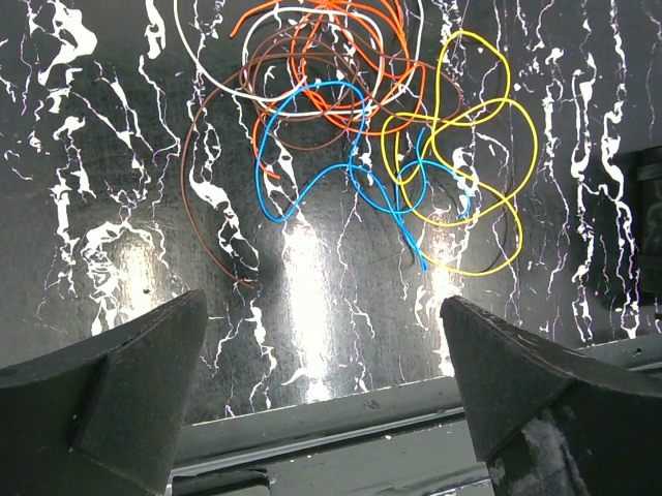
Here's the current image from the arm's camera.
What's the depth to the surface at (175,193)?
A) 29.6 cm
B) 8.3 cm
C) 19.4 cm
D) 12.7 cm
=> A
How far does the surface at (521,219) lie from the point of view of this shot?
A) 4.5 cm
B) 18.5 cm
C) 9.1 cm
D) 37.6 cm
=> D
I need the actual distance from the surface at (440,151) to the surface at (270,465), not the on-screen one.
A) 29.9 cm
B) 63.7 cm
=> A
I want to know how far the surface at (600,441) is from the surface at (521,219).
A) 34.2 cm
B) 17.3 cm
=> A
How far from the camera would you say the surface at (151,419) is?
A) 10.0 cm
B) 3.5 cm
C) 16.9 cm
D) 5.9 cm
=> A
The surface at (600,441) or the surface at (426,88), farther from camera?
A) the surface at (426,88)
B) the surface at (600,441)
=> A
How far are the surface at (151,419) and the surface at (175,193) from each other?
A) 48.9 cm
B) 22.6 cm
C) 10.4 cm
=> B
